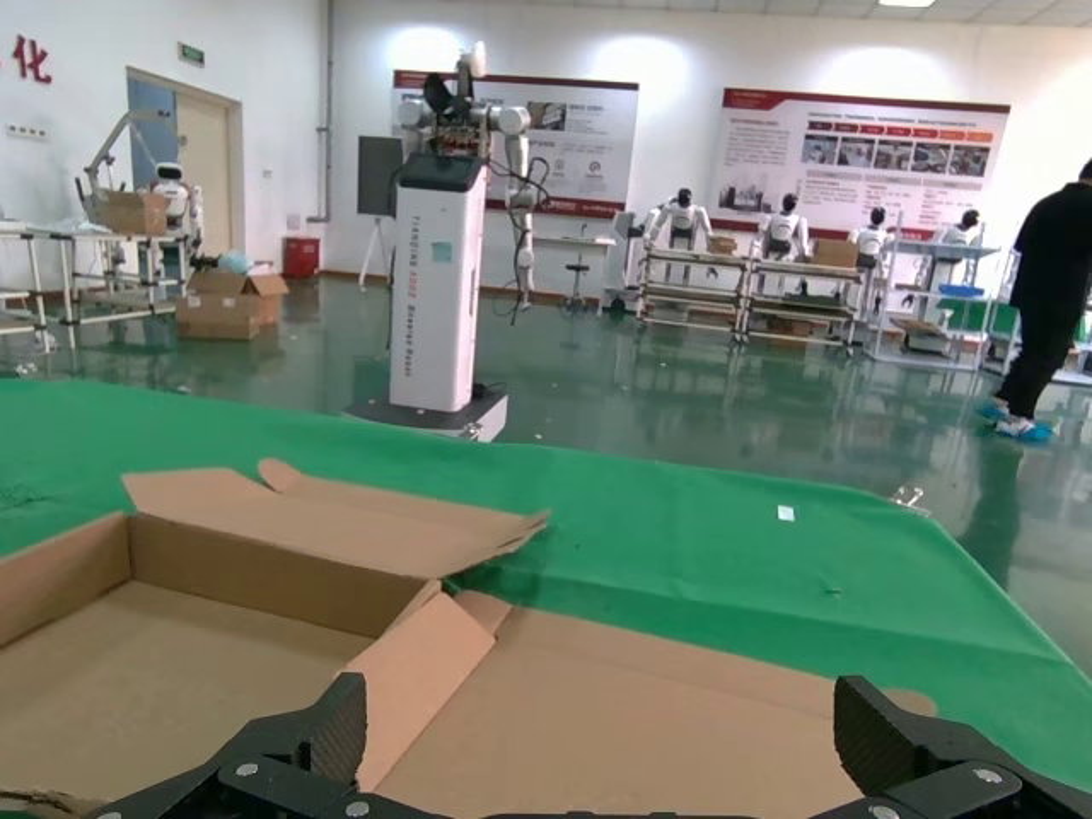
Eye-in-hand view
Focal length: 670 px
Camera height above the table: 28.8 centimeters
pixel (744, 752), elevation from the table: 1.7 centimeters
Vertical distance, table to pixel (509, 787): 3.6 centimeters
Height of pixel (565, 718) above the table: 2.2 centimeters
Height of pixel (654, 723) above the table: 1.8 centimeters
